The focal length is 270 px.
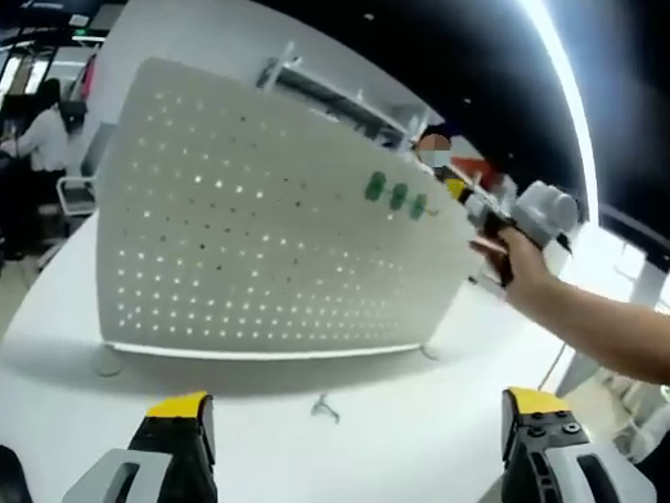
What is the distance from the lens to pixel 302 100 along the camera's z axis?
241.8cm

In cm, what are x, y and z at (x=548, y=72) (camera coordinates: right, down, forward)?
(203.9, -183.8, 162.0)

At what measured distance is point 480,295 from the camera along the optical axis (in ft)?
5.32

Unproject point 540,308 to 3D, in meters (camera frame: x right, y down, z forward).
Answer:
(0.218, 0.058, 0.226)

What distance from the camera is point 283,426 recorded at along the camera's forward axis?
0.30 metres

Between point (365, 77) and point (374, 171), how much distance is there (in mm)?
3063

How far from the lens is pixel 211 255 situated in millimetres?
315

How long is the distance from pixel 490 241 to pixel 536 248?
82 mm

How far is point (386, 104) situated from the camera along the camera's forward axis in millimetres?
3016

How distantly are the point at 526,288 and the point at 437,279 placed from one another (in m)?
0.32

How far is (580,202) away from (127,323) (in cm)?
598.5

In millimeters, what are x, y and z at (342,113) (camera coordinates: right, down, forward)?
(63, -1531, 2768)

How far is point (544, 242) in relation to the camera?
252mm

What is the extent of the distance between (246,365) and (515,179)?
18.196ft

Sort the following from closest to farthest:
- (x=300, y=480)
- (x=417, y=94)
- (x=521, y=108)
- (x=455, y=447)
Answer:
1. (x=300, y=480)
2. (x=455, y=447)
3. (x=521, y=108)
4. (x=417, y=94)

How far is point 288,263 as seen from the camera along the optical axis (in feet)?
1.22

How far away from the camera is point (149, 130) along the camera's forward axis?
220mm

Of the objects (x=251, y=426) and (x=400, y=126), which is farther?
(x=400, y=126)

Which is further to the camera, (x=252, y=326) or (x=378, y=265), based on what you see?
(x=378, y=265)

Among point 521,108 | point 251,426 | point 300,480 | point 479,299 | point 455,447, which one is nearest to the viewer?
point 300,480

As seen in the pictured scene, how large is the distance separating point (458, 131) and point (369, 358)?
13.891 ft

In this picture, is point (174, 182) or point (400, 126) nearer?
point (174, 182)

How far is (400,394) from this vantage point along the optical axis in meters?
0.45
